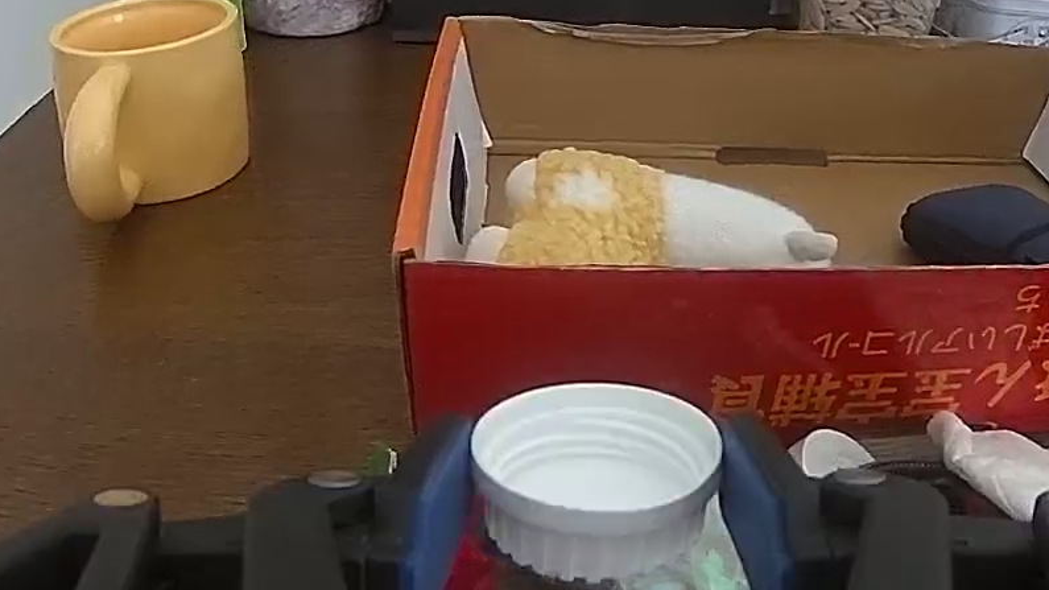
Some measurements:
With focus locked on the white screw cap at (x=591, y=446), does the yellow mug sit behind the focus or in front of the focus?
behind the focus
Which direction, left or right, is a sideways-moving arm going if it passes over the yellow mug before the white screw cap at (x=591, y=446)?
right
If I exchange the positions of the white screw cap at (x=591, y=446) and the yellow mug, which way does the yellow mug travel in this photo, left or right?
right
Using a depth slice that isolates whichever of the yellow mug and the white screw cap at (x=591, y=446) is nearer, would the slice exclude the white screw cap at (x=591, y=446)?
no
